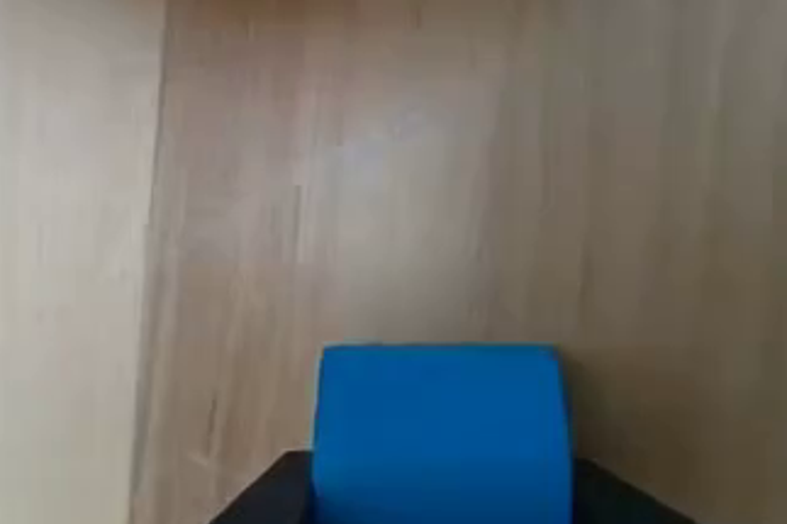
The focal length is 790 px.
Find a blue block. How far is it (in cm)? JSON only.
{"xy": [444, 435], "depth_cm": 9.4}
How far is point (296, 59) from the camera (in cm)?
10.4
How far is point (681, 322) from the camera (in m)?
0.101
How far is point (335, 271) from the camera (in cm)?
10.8
